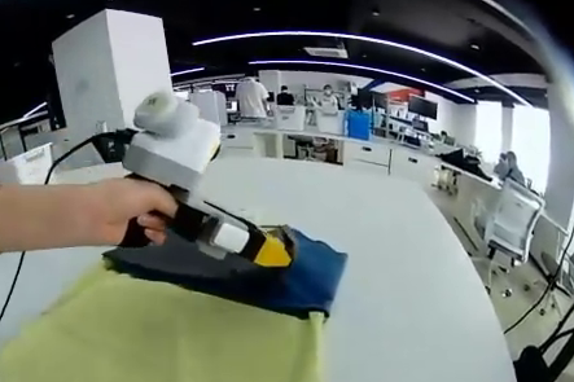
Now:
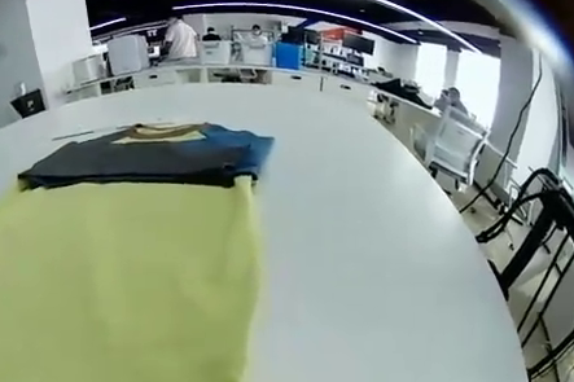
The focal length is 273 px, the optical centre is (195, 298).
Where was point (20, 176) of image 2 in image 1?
[105, 255]
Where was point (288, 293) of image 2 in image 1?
out of view
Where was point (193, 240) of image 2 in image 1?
[266, 377]
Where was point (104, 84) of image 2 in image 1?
hidden
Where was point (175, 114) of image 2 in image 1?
[257, 206]
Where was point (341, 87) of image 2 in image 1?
[408, 160]
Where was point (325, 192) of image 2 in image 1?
[386, 327]
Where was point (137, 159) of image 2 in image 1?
[221, 266]
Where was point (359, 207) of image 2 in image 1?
[412, 346]
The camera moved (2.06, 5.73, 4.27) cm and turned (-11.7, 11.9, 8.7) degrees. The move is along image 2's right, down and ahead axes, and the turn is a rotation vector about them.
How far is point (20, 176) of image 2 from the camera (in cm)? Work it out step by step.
In image 1: (105, 255)
Lens distortion: too large to triangulate
Estimated depth ≈ 30.5 cm
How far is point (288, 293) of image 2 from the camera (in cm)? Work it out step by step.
In image 1: out of view, so can't triangulate
Estimated depth ≈ 16.3 cm
